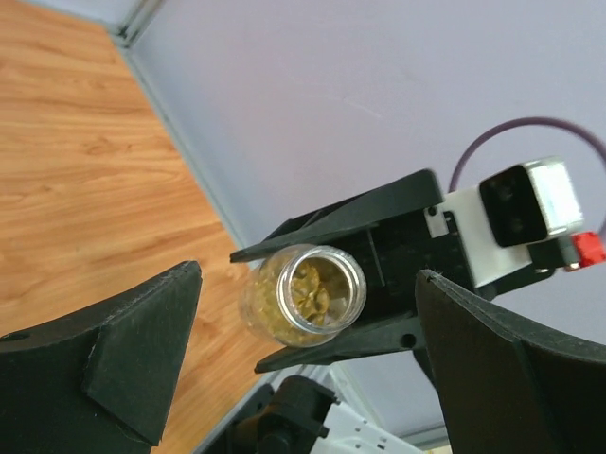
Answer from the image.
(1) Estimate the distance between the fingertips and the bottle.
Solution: ~1.9 centimetres
